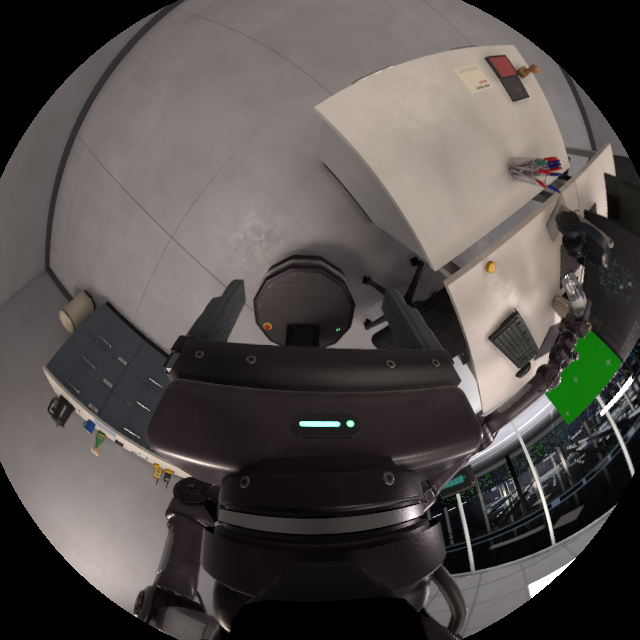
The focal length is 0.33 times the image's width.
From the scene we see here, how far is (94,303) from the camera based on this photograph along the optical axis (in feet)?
3.901

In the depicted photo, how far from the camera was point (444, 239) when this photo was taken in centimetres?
41.2

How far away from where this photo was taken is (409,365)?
74mm

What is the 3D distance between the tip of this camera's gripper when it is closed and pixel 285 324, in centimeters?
92.3

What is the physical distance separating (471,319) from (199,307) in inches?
59.12

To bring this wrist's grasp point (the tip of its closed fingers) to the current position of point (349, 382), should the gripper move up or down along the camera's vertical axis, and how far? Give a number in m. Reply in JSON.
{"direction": "down", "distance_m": 0.041}

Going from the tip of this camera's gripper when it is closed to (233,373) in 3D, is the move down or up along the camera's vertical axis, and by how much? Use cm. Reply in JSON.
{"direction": "down", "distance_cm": 3.8}

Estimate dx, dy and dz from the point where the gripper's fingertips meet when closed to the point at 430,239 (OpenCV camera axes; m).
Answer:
(0.258, -0.164, 0.252)

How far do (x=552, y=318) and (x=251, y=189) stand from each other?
1553 mm

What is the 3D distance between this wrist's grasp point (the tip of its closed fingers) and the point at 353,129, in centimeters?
36.8

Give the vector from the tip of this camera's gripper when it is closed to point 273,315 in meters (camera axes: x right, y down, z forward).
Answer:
(-0.230, -0.002, 0.878)

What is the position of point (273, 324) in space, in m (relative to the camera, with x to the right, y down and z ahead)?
(-0.241, 0.023, 1.073)

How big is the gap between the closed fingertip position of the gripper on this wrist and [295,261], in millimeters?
851

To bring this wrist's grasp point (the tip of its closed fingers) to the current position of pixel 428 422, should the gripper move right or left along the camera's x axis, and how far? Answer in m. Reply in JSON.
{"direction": "right", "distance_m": 0.037}

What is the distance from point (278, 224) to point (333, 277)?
427mm

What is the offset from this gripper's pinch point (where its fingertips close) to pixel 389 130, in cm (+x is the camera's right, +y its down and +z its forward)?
(14.0, -35.0, 11.6)

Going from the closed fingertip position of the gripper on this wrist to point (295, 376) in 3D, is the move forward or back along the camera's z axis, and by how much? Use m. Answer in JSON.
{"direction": "back", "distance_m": 0.096}

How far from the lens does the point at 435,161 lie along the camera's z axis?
308 mm

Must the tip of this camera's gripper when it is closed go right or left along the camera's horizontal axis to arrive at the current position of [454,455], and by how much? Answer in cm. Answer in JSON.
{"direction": "right", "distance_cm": 4.5}

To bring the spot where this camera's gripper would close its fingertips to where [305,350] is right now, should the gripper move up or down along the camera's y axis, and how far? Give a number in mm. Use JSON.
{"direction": "down", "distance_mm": 32}
